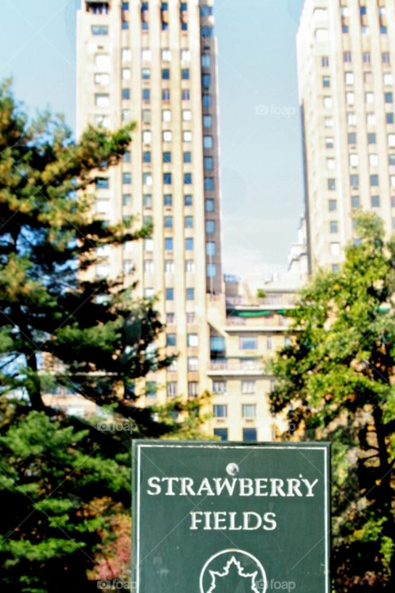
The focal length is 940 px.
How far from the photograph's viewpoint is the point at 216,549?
5.24m

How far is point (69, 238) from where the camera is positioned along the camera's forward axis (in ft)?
63.6

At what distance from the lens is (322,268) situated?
24.6m

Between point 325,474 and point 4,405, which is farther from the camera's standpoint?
point 4,405

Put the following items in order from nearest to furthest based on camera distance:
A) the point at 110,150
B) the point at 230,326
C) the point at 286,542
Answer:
the point at 286,542
the point at 110,150
the point at 230,326

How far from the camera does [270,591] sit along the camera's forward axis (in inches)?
203

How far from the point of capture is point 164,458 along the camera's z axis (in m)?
5.39

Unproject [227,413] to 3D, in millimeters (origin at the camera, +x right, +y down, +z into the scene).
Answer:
(2467, 9520, 75919)

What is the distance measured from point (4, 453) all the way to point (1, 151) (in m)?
6.39

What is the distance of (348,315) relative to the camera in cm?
2326

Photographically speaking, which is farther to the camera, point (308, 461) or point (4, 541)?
point (4, 541)

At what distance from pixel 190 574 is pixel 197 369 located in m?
74.3

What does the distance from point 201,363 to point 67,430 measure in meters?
62.2

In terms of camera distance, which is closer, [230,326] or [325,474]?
[325,474]

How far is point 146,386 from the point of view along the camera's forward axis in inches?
801

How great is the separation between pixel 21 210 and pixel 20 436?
4.64 meters

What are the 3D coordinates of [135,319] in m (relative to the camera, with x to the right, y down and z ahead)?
(-1.31, 0.48, 19.96)

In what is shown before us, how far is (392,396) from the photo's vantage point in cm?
2180

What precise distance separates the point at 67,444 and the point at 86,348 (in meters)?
1.89

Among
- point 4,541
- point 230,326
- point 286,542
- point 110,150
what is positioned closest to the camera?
point 286,542

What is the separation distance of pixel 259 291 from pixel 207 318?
4.96 metres

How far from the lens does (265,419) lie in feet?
246

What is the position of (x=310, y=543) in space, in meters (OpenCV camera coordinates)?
(0.65, 1.41, 5.26)
